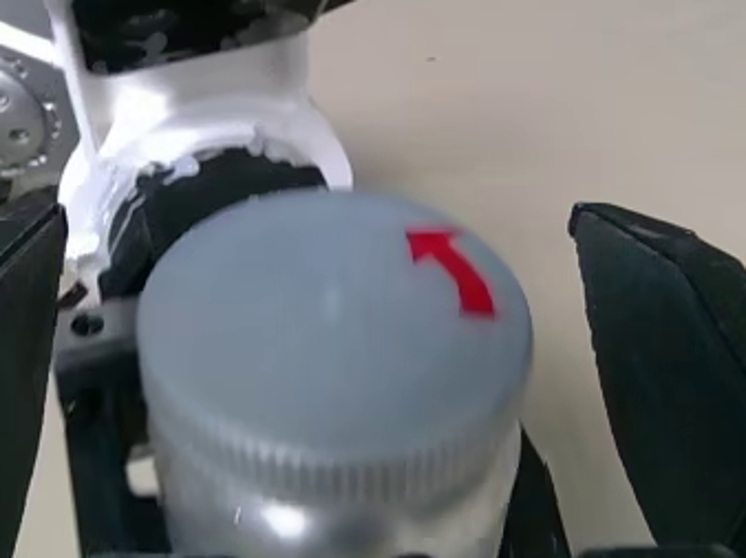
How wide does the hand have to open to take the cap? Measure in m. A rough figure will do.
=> 0.05 m, roughly.
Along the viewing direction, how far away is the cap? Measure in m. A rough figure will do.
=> It's 0.11 m away.
